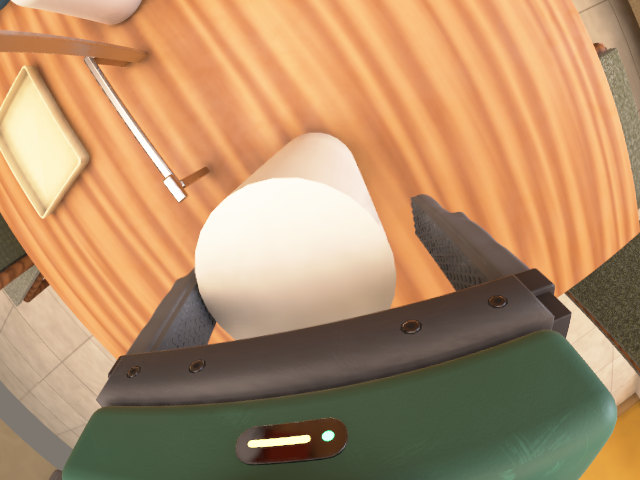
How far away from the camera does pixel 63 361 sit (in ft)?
5.14

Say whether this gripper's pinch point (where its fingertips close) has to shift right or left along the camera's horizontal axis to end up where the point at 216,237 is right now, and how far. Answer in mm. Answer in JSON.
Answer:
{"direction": "left", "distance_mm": 41}

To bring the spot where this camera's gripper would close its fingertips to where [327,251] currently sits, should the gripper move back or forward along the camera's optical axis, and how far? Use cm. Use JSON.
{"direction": "back", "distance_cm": 5.8}

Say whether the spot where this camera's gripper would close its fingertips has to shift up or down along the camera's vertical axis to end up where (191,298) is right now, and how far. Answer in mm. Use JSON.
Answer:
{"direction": "down", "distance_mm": 26}

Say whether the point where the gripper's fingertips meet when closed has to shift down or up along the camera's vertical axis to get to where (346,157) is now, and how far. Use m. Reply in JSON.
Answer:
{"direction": "up", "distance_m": 0.058}

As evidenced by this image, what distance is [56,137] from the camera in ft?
1.04

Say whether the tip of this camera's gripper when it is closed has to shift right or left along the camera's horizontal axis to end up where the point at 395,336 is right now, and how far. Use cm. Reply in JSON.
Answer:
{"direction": "right", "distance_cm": 1.6}

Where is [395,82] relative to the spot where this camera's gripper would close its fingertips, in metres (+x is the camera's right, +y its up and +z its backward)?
(0.076, 0.157, -0.110)

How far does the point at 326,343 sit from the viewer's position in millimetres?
69

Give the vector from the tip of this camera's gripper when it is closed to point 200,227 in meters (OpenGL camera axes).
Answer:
(-0.138, 0.014, -0.178)

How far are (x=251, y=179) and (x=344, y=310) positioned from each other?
0.223 feet

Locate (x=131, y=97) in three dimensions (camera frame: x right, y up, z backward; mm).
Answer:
(-213, 161, -305)

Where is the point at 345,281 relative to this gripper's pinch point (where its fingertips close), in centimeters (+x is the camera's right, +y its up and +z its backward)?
(1.1, -1.7, 5.3)

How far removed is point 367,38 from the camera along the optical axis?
0.28 m

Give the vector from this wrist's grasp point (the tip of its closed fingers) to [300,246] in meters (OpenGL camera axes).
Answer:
(-0.007, -0.003, 0.058)

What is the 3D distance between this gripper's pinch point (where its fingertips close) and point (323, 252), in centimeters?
5.8

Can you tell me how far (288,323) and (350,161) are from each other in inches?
5.03

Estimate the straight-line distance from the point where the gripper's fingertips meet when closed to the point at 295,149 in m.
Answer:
0.06

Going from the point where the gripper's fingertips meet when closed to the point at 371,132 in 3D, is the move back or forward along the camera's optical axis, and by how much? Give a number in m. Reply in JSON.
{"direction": "forward", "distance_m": 0.131}

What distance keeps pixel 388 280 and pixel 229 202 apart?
71 millimetres
